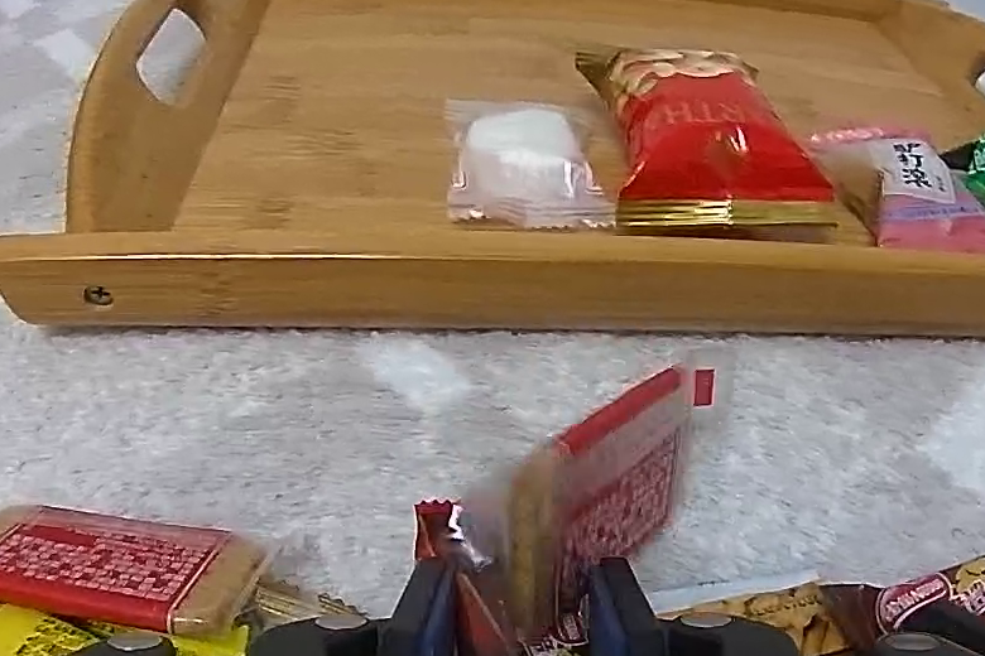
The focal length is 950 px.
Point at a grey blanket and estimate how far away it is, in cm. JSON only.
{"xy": [154, 415], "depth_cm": 21.6}
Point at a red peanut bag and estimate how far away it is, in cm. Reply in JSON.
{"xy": [704, 144], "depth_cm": 25.4}
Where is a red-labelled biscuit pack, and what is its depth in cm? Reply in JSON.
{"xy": [609, 491], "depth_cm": 16.4}
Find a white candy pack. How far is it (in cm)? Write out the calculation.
Position in the image: (527, 163)
Opposite edges: (454, 163), (591, 167)
Size in pixels = sqrt((591 - 454)^2 + (167 - 163)^2) = 137 px
True size: about 3.8 cm
Distance from the camera = focal length * true size / size in pixels = 950 * 3.8 / 137 = 26.4 cm
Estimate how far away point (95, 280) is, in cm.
21.7
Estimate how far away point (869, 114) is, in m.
0.35
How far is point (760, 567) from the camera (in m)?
0.20
